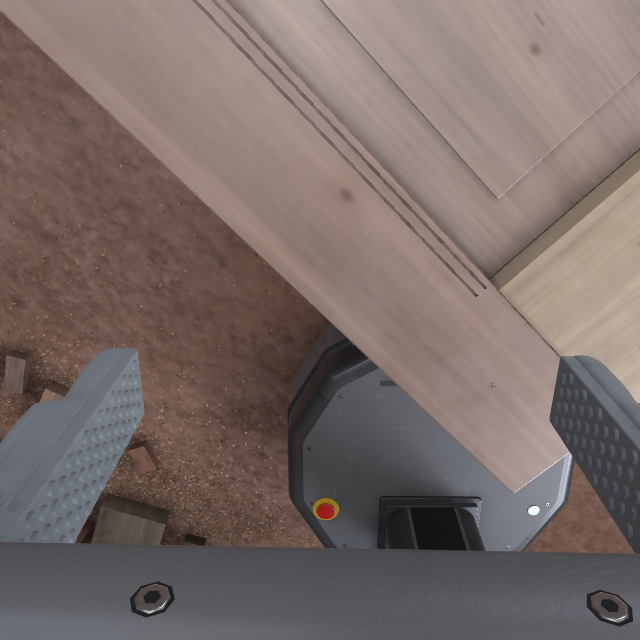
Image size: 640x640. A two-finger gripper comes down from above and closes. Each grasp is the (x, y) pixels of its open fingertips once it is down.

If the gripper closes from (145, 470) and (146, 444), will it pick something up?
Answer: No

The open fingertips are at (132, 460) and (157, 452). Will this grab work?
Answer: Yes

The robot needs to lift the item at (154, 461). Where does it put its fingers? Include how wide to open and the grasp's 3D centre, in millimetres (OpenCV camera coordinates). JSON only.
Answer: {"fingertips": [[126, 459], [163, 454]], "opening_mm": 84, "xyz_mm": [-392, 307, 1350]}

